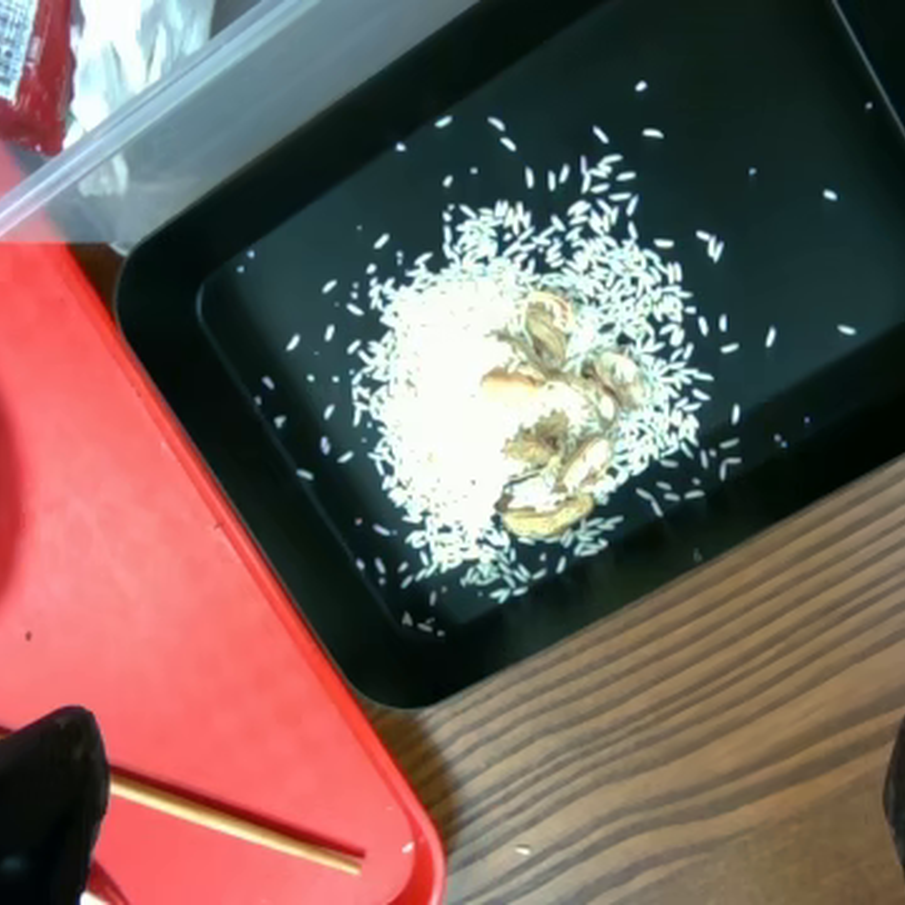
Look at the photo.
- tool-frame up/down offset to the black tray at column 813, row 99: 65 millimeters up
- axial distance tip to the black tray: 224 millimeters
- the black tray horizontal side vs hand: right
